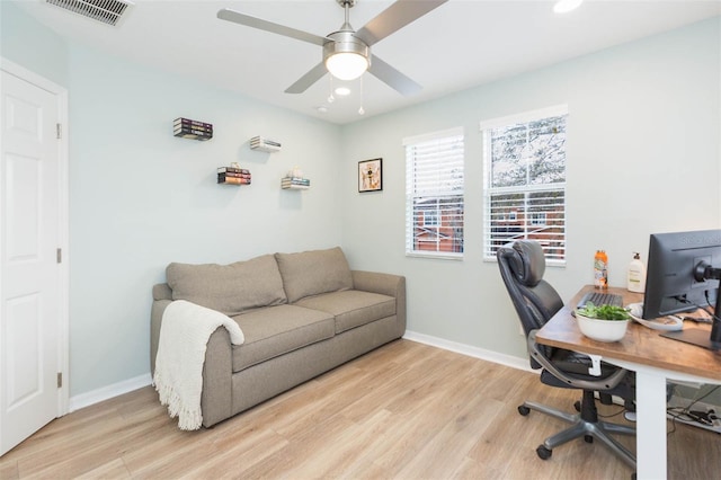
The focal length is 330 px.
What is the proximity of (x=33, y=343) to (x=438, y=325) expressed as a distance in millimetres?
3157

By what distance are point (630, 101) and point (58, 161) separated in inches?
155

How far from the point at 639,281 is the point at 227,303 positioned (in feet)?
9.94

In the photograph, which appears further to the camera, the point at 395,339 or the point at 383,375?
the point at 395,339

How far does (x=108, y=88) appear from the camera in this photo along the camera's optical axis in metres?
2.47

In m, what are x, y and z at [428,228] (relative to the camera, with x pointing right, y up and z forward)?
(0.73, 0.13, 3.58)

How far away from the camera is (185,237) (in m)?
2.90

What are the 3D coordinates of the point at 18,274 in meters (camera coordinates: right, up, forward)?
(-1.96, -0.20, 1.92)

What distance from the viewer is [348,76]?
1.79 meters

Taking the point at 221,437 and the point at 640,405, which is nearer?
the point at 640,405

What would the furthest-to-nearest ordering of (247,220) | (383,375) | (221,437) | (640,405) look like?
(247,220)
(383,375)
(221,437)
(640,405)

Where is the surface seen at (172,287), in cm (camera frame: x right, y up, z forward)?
(-148, -38, 264)

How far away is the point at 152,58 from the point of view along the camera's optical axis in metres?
2.55

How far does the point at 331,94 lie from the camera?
10.6 feet

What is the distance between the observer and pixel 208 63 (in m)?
2.65

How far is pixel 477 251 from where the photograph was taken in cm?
316

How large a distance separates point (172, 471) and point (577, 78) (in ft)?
12.1

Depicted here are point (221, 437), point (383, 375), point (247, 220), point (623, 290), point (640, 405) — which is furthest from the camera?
point (247, 220)

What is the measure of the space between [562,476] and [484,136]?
256 cm

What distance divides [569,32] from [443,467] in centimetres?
279

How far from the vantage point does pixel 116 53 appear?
247cm

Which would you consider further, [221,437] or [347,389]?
[347,389]

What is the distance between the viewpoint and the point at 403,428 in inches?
81.7
